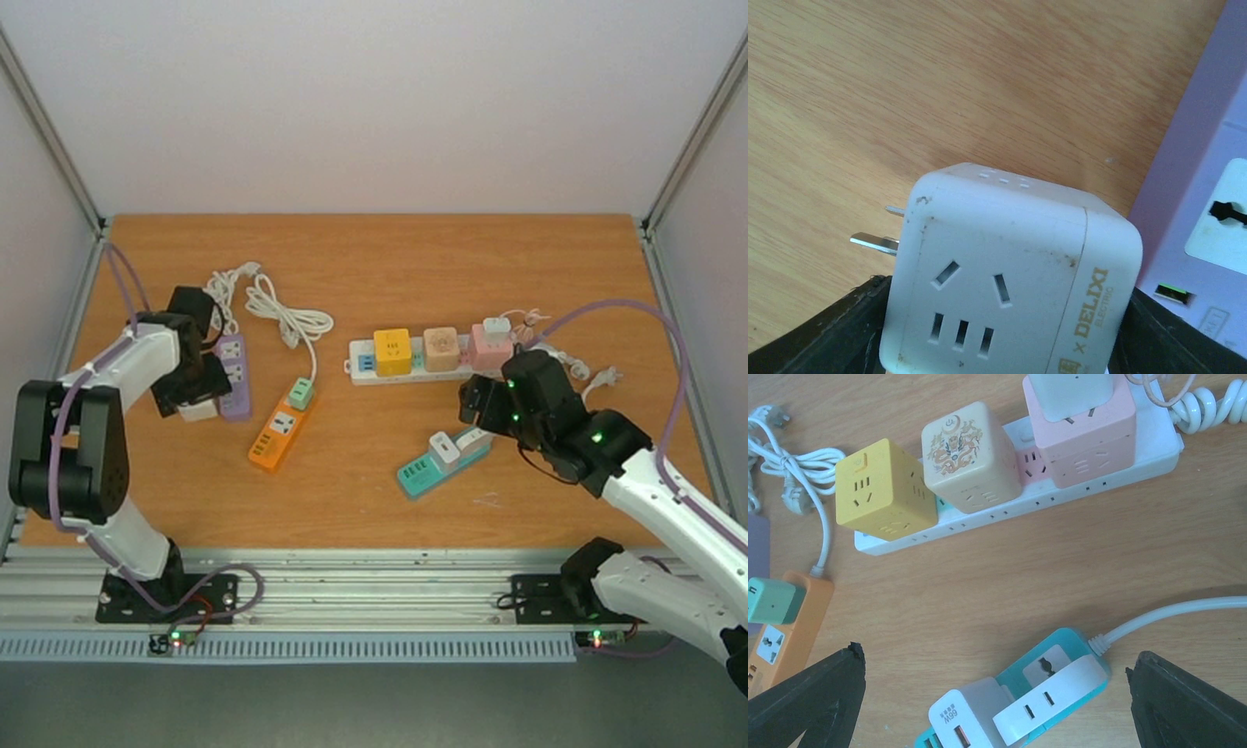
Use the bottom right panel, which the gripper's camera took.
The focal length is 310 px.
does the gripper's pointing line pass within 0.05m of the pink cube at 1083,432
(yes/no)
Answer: no
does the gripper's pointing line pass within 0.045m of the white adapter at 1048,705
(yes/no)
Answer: no
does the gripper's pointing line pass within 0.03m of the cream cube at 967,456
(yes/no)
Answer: no
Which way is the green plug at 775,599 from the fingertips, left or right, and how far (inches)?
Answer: 8.5in to the left
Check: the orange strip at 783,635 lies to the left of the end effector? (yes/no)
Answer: yes
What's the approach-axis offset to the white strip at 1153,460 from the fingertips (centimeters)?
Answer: 15.7cm
